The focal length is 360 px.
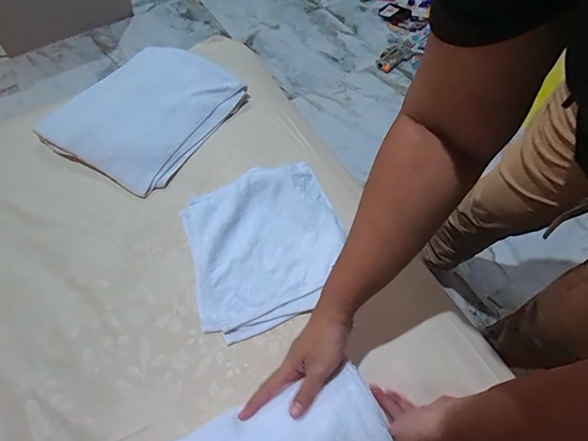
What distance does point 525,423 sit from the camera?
347 millimetres

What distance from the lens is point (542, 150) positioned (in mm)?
559

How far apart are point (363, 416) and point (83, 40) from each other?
186.1 cm

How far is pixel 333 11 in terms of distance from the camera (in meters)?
1.724

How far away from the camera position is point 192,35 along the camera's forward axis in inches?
64.52

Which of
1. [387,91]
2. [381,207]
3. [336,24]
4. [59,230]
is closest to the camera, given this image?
[381,207]

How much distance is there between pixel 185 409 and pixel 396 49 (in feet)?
5.124

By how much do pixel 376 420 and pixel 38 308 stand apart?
1.650ft

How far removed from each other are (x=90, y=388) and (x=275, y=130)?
52.5cm

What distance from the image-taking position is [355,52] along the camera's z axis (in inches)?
62.09

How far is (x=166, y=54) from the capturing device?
0.776 metres

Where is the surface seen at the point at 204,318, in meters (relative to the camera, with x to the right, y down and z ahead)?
(-0.132, 0.143, 0.518)

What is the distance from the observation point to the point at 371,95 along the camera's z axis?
1.439 m

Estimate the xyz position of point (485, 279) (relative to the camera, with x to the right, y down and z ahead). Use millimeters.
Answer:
(551, 172, 1108)

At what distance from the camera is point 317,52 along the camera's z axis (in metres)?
1.573

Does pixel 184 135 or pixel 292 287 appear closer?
pixel 292 287

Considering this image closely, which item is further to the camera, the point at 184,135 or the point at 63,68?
the point at 63,68

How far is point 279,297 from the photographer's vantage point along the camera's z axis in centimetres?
53.5

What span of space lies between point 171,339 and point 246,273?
14.4 centimetres

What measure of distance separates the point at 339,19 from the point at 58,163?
4.761ft

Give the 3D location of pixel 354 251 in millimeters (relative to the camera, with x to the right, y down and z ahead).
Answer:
(64, 33, 396)

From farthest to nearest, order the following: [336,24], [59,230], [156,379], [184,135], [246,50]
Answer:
1. [336,24]
2. [246,50]
3. [184,135]
4. [59,230]
5. [156,379]

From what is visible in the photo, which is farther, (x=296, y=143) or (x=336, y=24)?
(x=336, y=24)
